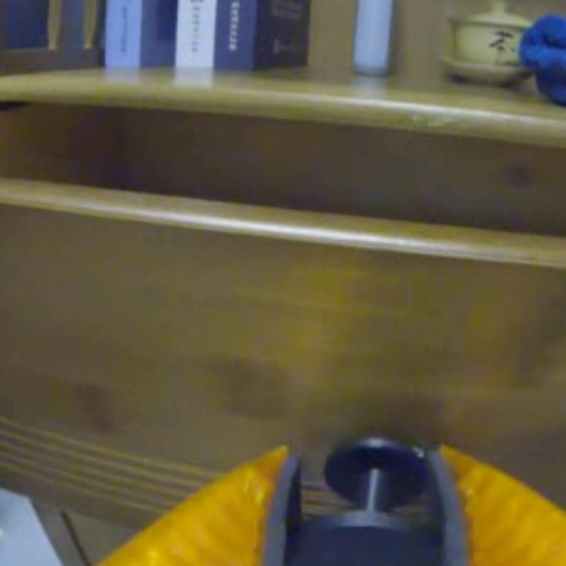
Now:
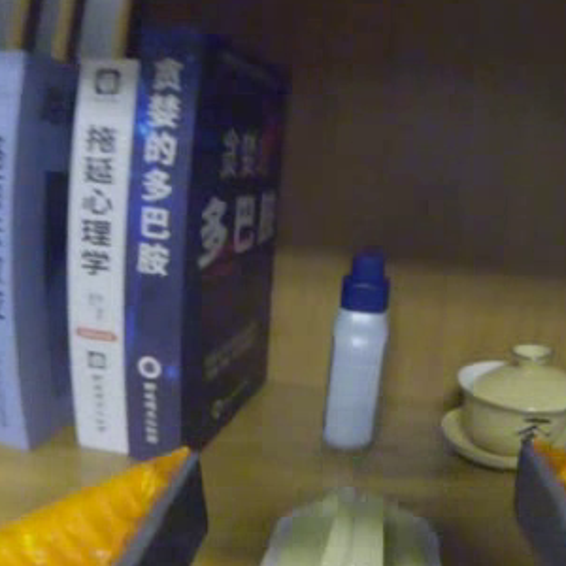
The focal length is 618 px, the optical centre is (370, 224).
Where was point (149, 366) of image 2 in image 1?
out of view
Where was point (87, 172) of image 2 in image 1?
out of view
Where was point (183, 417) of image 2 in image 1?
[256, 28]
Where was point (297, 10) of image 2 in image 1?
out of view
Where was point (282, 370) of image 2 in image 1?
[318, 56]
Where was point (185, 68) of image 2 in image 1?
out of view
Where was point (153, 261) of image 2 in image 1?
out of view
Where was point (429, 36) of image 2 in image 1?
out of view
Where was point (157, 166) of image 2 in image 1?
out of view
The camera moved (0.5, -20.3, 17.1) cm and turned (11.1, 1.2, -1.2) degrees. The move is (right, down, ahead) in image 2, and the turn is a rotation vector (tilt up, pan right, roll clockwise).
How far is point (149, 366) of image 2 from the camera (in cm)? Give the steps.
In image 1: out of view, so can't triangulate
Estimated depth ≈ 29.6 cm
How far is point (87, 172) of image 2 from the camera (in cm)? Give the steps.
In image 1: out of view, so can't triangulate
Estimated depth ≈ 29.0 cm
